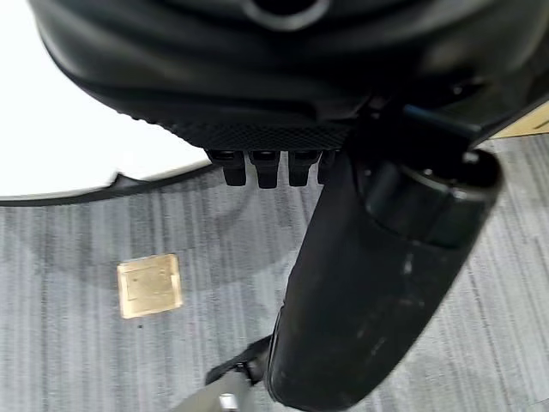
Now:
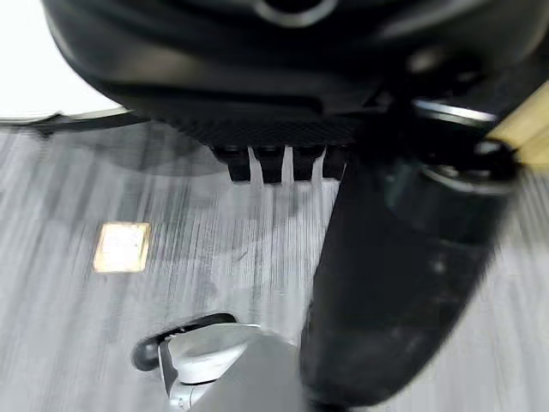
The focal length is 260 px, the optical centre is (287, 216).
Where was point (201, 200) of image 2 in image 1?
[224, 214]
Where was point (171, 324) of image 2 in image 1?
[228, 358]
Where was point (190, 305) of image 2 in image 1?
[244, 333]
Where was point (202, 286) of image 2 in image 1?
[251, 309]
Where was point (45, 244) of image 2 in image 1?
[53, 300]
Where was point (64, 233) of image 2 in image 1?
[73, 284]
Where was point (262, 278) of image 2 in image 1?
hidden
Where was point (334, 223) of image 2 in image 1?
on the gripper
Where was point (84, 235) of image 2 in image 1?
[99, 282]
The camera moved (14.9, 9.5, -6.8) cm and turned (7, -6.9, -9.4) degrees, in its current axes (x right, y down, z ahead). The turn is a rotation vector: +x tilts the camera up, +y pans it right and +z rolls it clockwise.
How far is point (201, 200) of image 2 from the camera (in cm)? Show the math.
Match in image 1: (224, 214)
Lens distortion: small
With the camera's turn undone = (224, 214) rotated by (-7, 6.9, 9.4) degrees = (255, 238)
Disparity in x = 255 - 201 = 54 px
Pixels from centre = 255 - 287 = -32 px
Depth = (focal length * move right - pixels from centre * move ahead) / disparity = (260 * 14.9 - (-32) * (-6.8)) / 54 = (3874 - 217.6) / 54 = 3656.4 / 54 = 67.7 cm
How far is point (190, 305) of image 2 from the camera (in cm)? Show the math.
Match in image 1: (244, 333)
Lens distortion: small
With the camera's turn undone = (244, 333) rotated by (-7, 6.9, 9.4) degrees = (252, 364)
Disparity in x = 252 - 190 = 62 px
Pixels from centre = 252 - 287 = -35 px
Depth = (focal length * move right - pixels from centre * move ahead) / disparity = (260 * 14.9 - (-35) * (-6.8)) / 62 = (3874 - 238) / 62 = 3636 / 62 = 58.6 cm
